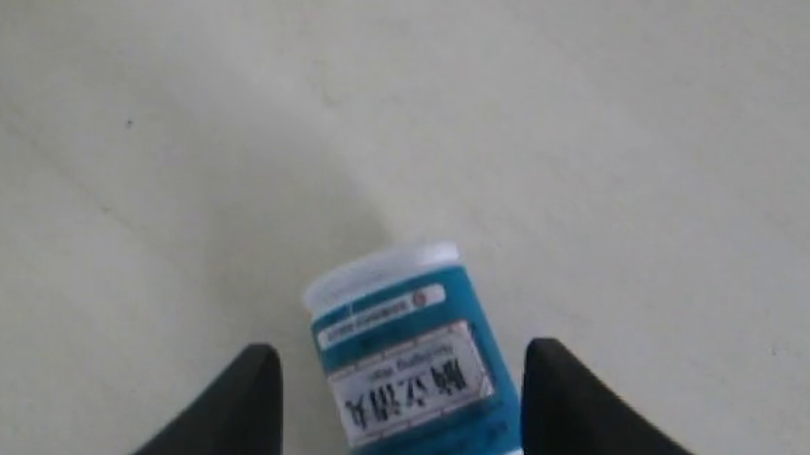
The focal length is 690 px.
From the lens, the bottle at pixel (410, 404) is about 5.3 in away.
To center the bottle at pixel (410, 404) on the tool axis, the gripper moves 0.0 in right and 0.5 in down.
